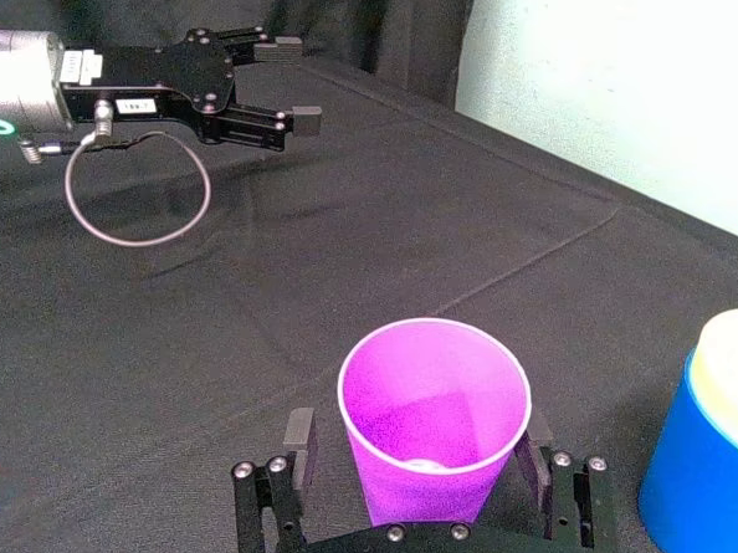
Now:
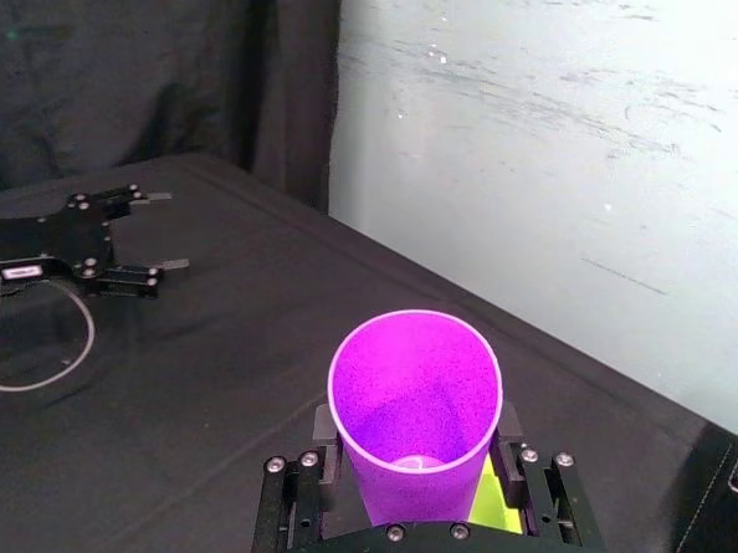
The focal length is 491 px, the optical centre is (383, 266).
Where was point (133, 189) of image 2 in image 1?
[258, 31]
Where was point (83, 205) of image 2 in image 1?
[204, 40]
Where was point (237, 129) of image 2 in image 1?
[359, 28]
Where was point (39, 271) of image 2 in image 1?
[153, 107]
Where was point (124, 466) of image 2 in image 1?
[241, 344]
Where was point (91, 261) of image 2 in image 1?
[211, 96]
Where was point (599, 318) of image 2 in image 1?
out of view
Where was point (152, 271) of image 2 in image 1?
[280, 115]
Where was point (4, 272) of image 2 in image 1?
[117, 103]
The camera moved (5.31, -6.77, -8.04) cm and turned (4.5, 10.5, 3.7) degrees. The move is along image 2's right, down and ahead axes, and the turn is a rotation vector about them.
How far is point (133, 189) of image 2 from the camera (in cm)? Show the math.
Same point in image 1: (258, 31)
Lens distortion: small
Corrected for the turn = (258, 31) rotated by (-4.5, -10.5, -3.7) degrees = (148, 74)
Disparity in y = 74 − 189 = -115 px
Pixels from centre = 74 − 266 = -192 px
Depth = (focal length × move down − pixels from centre × move ahead) / disparity = (491 × (-6.77) − (-192) × (-8.04)) / (-115) = (-3324.07 − 1543.68) / (-115) = -4867.75 / (-115) = 42.3 cm
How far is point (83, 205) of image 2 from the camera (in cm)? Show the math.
Same point in image 1: (204, 40)
Lens distortion: small
Corrected for the turn = (204, 40) rotated by (-4.5, -10.5, -3.7) degrees = (87, 83)
Disparity in y = 83 − 205 = -122 px
Pixels from centre = 83 − 266 = -183 px
Depth = (focal length × move down − pixels from centre × move ahead) / disparity = (491 × (-6.77) − (-183) × (-8.04)) / (-122) = (-3324.07 − 1471.32) / (-122) = -4795.39 / (-122) = 39.3 cm
